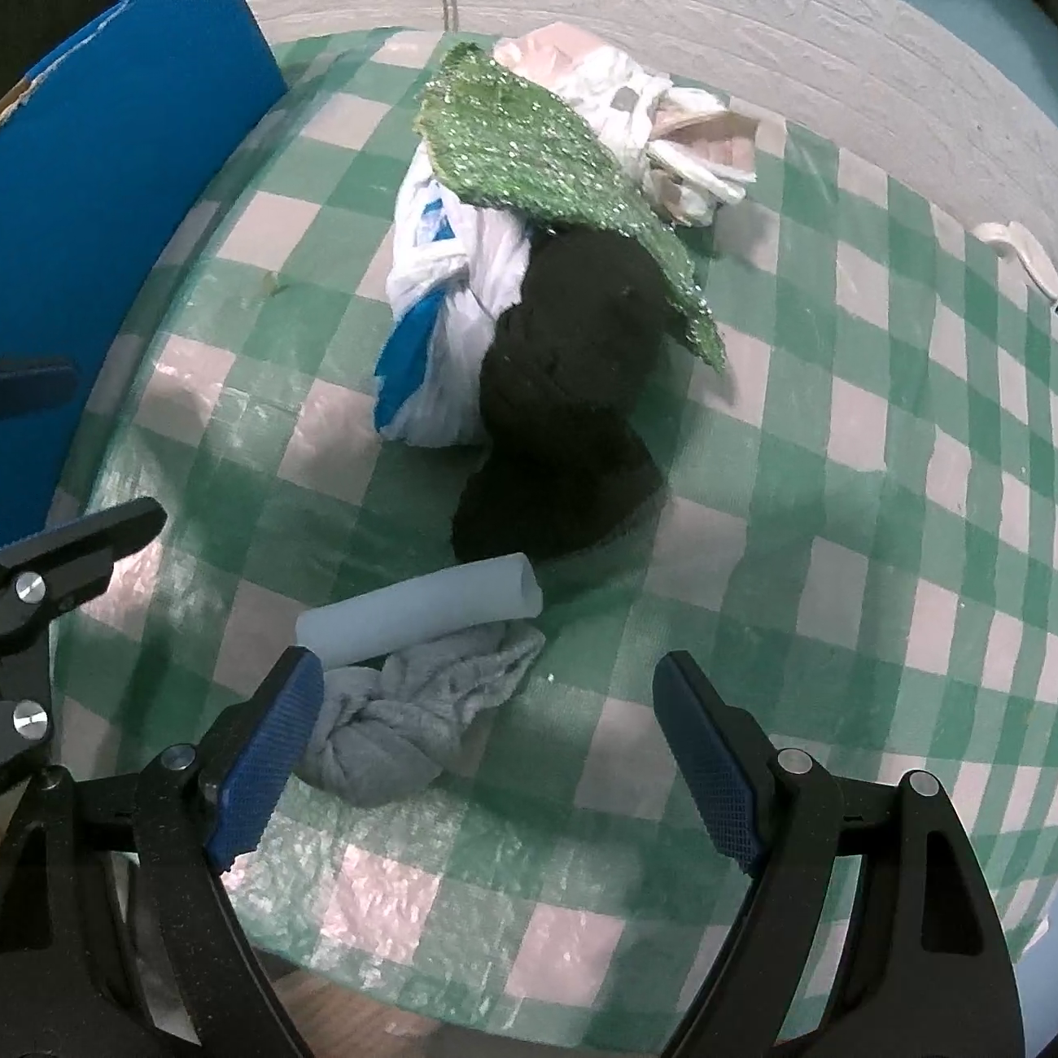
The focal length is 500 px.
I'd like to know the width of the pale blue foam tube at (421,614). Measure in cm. 1.7 cm
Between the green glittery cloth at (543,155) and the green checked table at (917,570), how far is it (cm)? 19.7 cm
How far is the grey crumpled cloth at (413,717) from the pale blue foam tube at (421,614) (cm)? 2.7 cm
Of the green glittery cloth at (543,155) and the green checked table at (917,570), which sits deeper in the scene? the green checked table
